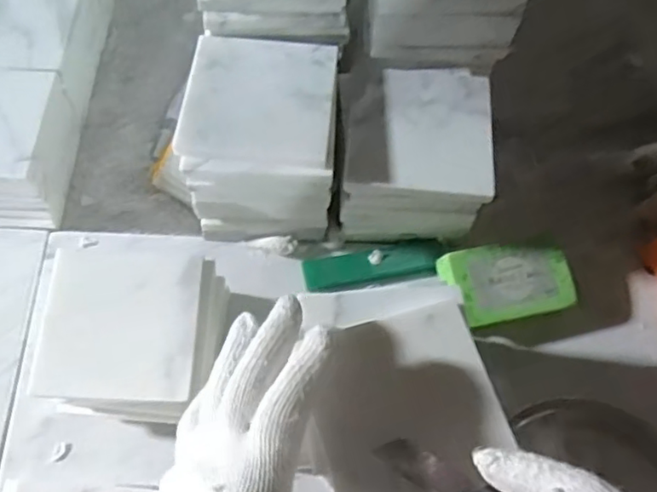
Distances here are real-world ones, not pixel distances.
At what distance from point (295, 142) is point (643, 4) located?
46.8 centimetres

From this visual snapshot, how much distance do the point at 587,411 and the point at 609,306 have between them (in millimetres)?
114

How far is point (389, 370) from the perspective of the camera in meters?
0.346

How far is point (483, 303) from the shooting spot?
1.538ft

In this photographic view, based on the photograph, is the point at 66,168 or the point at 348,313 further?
the point at 66,168

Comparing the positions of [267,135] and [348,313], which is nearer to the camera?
[348,313]

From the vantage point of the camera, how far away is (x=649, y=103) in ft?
2.020

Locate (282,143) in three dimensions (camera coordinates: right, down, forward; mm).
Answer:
(-31, -68, 404)

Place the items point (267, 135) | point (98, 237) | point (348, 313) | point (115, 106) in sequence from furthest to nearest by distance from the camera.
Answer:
point (115, 106) > point (98, 237) > point (267, 135) > point (348, 313)

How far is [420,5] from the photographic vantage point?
41.6 cm

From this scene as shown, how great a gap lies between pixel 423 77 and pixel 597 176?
8.32 inches

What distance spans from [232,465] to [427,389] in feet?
0.394

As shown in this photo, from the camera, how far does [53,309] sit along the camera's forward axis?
1.306 ft

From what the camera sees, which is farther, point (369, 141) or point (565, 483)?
point (369, 141)

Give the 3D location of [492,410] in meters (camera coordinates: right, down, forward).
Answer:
(0.089, 0.089, 0.341)

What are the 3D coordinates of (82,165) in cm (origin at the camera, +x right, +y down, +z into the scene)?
(-22.1, -7.2, 53.8)

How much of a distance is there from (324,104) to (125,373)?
0.720 ft

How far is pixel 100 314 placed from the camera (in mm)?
402

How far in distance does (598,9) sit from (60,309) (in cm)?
59.6

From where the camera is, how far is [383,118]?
44.0 centimetres

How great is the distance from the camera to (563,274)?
485 millimetres

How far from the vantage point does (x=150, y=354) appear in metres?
0.391

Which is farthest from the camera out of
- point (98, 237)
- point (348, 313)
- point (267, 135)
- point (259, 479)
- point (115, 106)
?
point (115, 106)
